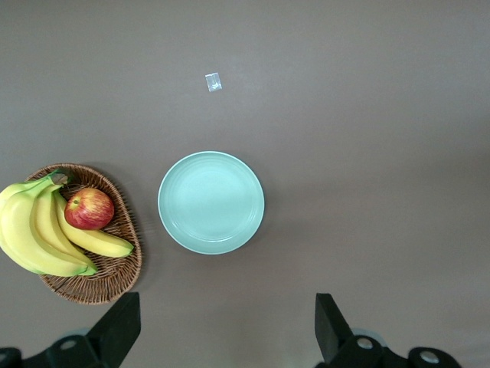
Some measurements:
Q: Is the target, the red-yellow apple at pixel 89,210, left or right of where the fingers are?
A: left
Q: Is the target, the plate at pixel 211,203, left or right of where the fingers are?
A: left
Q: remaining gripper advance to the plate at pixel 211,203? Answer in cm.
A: 41.2
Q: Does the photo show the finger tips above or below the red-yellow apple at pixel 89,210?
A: below
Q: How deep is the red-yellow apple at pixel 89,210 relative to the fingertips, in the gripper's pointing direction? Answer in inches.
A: 13.3
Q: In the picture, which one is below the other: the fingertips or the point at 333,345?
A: the point at 333,345
